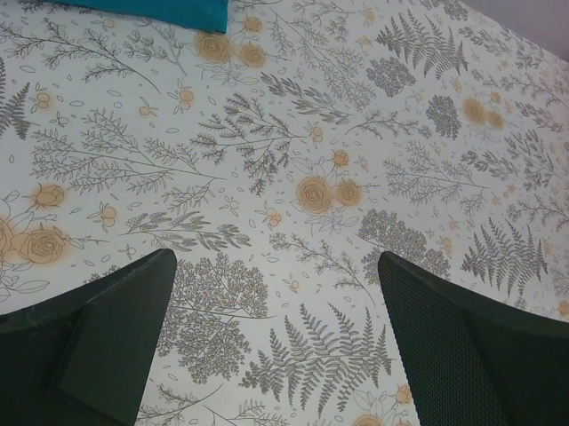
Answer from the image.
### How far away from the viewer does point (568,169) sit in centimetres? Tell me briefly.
The estimated depth of point (568,169) from the camera is 53 centimetres.

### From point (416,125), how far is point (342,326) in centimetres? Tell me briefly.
The real-world distance between point (416,125) and point (342,326) is approximately 26 centimetres.

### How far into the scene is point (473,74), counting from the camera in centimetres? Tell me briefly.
Point (473,74) has a depth from the camera of 49 centimetres.

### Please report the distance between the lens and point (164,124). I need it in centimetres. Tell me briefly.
In this image, the depth of point (164,124) is roughly 31 centimetres.

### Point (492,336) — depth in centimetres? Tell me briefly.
Looking through the camera, point (492,336) is about 7 centimetres away.

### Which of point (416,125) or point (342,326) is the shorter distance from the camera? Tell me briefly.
Between point (342,326) and point (416,125), the nearer to the camera turns out to be point (342,326).

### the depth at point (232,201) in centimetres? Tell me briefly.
The estimated depth of point (232,201) from the camera is 32 centimetres.

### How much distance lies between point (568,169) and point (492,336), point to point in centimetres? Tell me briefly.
Point (568,169) and point (492,336) are 61 centimetres apart.

